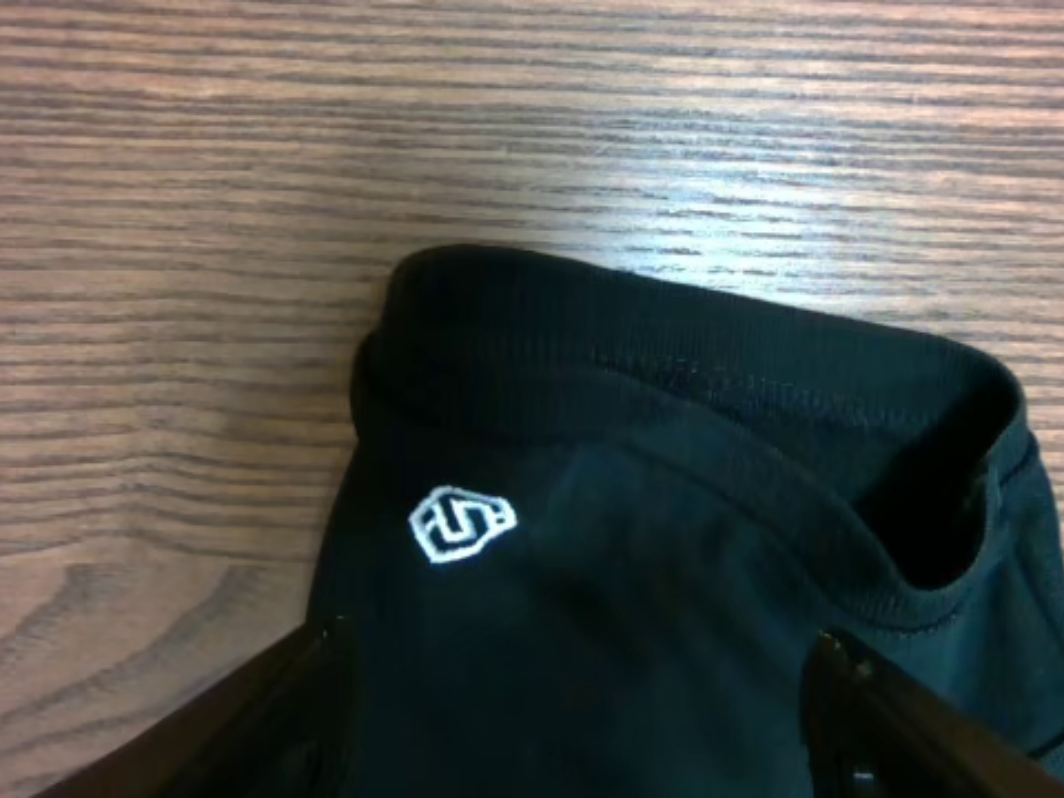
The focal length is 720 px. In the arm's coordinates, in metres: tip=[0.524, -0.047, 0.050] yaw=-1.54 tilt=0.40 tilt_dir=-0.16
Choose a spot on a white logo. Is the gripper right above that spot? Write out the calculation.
White logo: at (462, 519)
Where the gripper would land: (562, 555)
Error right in the image: about -0.020 m
Error up in the image: about 0.008 m
Image right, in the arm's axes = (cos(yaw), sin(yaw)) = (cos(-1.54), sin(-1.54)) = (0.031, -1.000)
Image up, in the arm's axes = (-sin(yaw), cos(yaw)) = (1.000, 0.031)
Move = error right * image right + error up * image up = -0.020 * (0.031, -1.000) + 0.008 * (1.000, 0.031) = (0.007, 0.020) m
New position = tip + move = (0.524, -0.047) + (0.007, 0.020) = (0.531, -0.027) m
Distance to move = sqrt(0.007^2 + 0.020^2) = 0.021 m
Lined up (within 0.02 m)? 0.021 >= 0.02, so no
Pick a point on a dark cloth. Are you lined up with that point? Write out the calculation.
Dark cloth: at (756, 462)
Where the gripper would land: (562, 555)
Error right in the image: about 0.039 m
Error up in the image: about 0.019 m
Image right, in the arm's axes = (cos(yaw), sin(yaw)) = (cos(-1.54), sin(-1.54)) = (0.031, -1.000)
Image up, in the arm's axes = (-sin(yaw), cos(yaw)) = (1.000, 0.031)
Move = error right * image right + error up * image up = 0.039 * (0.031, -1.000) + 0.019 * (1.000, 0.031) = (0.020, -0.038) m
New position = tip + move = (0.524, -0.047) + (0.020, -0.038) = (0.544, -0.085) m
Distance to move = sqrt(0.020^2 + (-0.038)^2) = 0.043 m
Lined up (within 0.02 m)? 0.043 >= 0.02, so no
